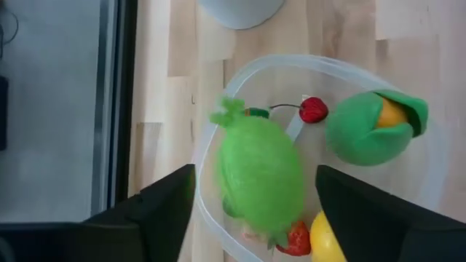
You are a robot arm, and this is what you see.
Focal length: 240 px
**Question:** if the hand moves 0.05 m straight ahead, does it still fall short of the lemon
(yes/no)
**Answer:** yes

**Question:** How much more forward travel do the fingers need to be level with the strawberry? Use a full sentence.
**Answer:** Depth-wise, along the approach, the strawberry lies in front of the fingers by 0.088 m.

**Question:** I'm trying to aim at the strawberry — tell me the sideways and up/down shift. Use a full sentence.
**Answer:** You point straight at the strawberry after moving 0.051 m to the right and 0.125 m down.

**Question:** The lemon, relative to the gripper: left side or right side? Use a full sentence.
**Answer:** Horizontally, the lemon is offset from the gripper to the right.

**Question:** Is the red cherry less than 0.2 m from the gripper's fingertips? (yes/no)
**Answer:** yes

**Question:** Would you say the yellow core is left or right of the gripper? Use a full sentence.
**Answer:** Aligning the TCP with the yellow core requires a shift to the right.

**Question:** How far ahead along the tool axis is the yellow core from the TCP? Use a full sentence.
**Answer:** Along the gripper's pointing direction, the yellow core lies ahead of the fingertips by 0.057 m.

